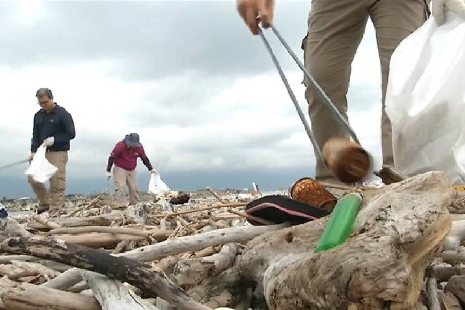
From the camera's viewpoint, the closer of the green plastic bottle and the rusty metal can at 346,160 is the green plastic bottle.
The green plastic bottle measures 5 cm across.
Measured from the camera, the driftwood log at 173,249 is 215 cm away.
